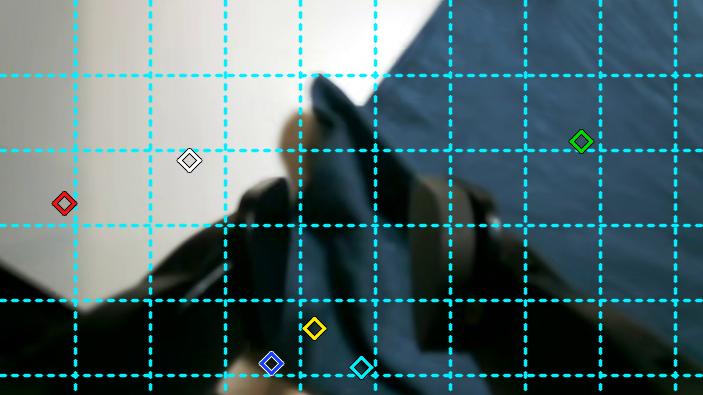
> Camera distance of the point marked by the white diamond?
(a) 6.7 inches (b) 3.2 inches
a
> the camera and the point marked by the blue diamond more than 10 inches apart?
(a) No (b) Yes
a
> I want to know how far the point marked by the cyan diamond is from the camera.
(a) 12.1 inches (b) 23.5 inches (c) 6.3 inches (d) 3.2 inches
c
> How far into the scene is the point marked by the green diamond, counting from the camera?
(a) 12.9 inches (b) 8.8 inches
b
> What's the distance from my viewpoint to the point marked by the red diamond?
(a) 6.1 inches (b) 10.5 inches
a
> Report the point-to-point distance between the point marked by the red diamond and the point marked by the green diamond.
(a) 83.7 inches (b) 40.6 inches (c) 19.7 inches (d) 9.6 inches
d
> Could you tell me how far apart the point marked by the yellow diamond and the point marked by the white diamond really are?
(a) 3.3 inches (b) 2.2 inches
a
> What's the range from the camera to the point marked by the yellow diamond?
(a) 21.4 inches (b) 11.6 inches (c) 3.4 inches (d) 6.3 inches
d
